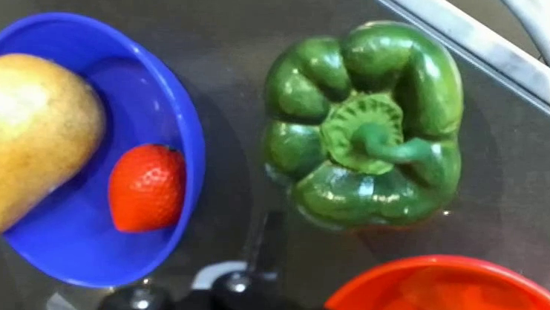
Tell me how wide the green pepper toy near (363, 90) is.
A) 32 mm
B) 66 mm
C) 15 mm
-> B
